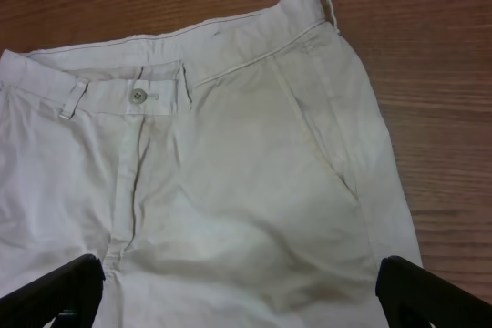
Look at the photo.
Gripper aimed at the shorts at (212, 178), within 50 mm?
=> no
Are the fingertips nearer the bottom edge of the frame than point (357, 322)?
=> no
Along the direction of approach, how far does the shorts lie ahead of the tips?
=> 201 mm
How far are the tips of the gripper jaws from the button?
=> 301 mm
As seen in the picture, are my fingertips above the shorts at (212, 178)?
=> no
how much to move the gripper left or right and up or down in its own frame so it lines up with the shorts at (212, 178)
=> left by 29 mm; down by 71 mm
